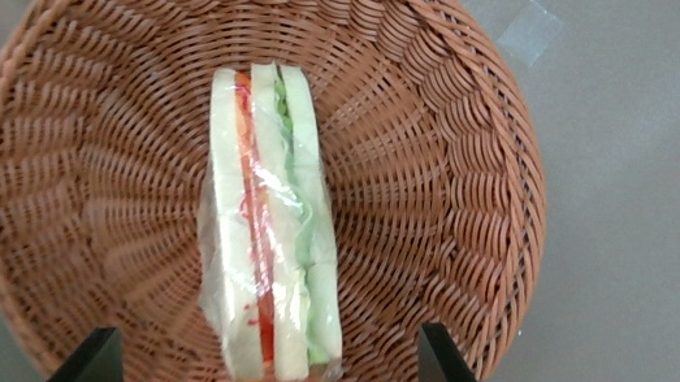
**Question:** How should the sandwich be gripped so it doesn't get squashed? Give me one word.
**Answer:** Gently

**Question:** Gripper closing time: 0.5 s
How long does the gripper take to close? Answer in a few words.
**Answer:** 0.5 seconds

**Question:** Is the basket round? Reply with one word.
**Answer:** Yes

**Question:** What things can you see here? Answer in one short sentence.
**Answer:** A wrapped sandwich sits in a brown woven basket on a grey surface, with two dark gripper tips at the bottom edge.

**Question:** In this image, how far are the gripper's fingertips from the point seen at (271, 225)?
**Answer:** Roughly 0.051 meters.

